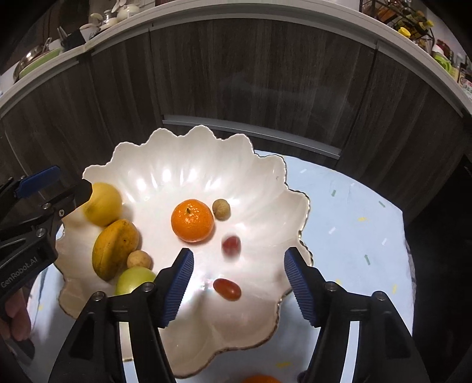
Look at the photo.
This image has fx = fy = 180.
estimated width of the mandarin @ (192, 221): 46 millimeters
depth of the mandarin @ (192, 221): 181 millimeters
line length the light blue patterned cloth @ (353, 234) to the mandarin @ (192, 221): 214 millimeters
